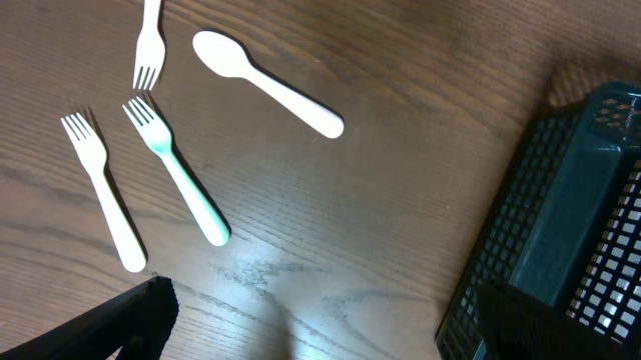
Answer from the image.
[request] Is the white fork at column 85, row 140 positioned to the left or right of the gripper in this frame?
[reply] Left
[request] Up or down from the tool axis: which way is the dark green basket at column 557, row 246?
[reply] Down
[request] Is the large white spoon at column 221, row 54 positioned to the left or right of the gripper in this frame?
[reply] Left
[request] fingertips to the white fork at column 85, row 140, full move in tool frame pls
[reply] Left by 22.9 cm, down by 3.0 cm, forward by 22.6 cm
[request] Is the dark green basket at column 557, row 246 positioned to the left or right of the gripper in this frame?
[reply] Right
